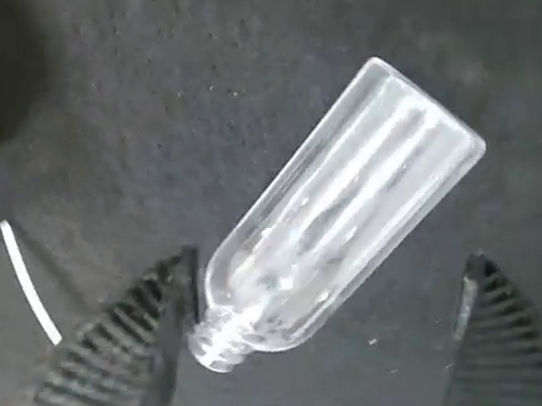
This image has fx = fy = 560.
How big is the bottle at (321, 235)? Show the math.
True size ≈ 12.9 cm
Edge pixels: (214, 370), (431, 99)
Apparent size = √((431 - 214)² + (370 - 99)²) = 347 px
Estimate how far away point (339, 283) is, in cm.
20.4
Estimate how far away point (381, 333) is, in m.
0.21
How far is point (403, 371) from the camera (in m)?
0.21
